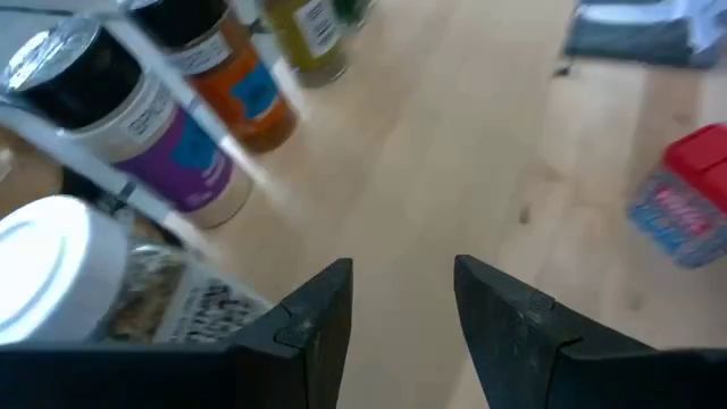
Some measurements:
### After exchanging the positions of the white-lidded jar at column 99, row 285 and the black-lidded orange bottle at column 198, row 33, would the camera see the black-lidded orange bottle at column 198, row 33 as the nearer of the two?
yes

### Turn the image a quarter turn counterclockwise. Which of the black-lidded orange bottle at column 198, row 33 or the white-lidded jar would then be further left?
the black-lidded orange bottle

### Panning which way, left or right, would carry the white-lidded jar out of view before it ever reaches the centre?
right

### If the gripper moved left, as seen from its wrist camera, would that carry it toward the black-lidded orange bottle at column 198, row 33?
yes

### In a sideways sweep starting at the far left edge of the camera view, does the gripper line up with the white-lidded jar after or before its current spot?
before

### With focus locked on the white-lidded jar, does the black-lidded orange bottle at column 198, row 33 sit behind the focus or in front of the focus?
behind the focus

